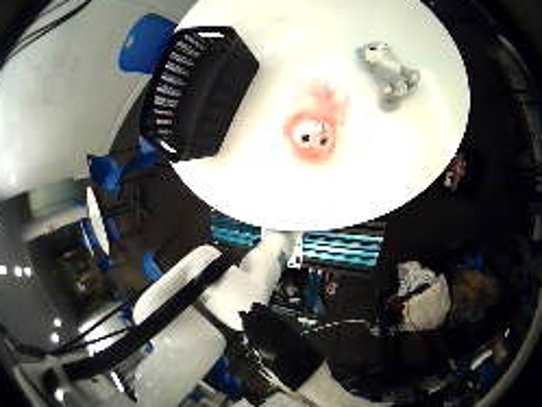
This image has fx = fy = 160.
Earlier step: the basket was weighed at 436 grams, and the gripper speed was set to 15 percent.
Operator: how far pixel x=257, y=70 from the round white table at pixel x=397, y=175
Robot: approximately 43.9 cm
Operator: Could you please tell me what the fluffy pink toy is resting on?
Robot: The large white table
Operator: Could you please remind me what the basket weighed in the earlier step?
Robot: The basket weighed 436 grams.
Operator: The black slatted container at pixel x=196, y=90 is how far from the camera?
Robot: approximately 45.6 cm
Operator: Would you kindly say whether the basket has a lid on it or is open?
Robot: It is open
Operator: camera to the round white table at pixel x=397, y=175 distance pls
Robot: approximately 31.2 cm
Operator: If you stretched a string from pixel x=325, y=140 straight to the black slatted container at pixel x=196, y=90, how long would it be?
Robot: approximately 46.1 cm
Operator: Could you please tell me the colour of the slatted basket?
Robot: Black
